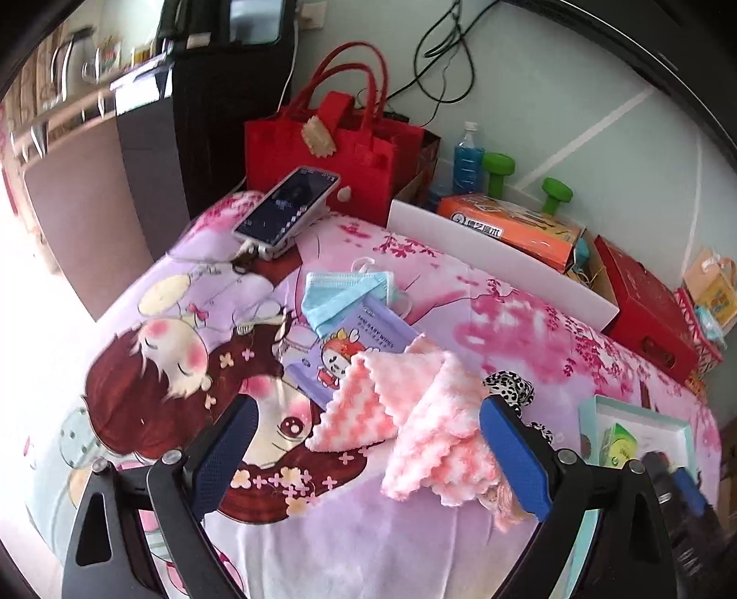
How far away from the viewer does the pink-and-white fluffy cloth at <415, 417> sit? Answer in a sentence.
The pink-and-white fluffy cloth at <415, 417> sits 18.0 cm from the camera.
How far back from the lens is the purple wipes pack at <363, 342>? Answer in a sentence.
The estimated depth of the purple wipes pack at <363, 342> from the camera is 24.2 cm.
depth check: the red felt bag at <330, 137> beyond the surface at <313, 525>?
Yep
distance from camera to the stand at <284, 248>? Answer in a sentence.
The distance from the camera to the stand at <284, 248> is 35.5 cm.
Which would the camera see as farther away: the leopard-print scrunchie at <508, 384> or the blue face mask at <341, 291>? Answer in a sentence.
Of the leopard-print scrunchie at <508, 384> and the blue face mask at <341, 291>, the one with the larger depth is the blue face mask.
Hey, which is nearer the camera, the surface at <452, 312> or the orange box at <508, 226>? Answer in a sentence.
Of the surface at <452, 312> and the orange box at <508, 226>, the camera is closer to the surface at <452, 312>.
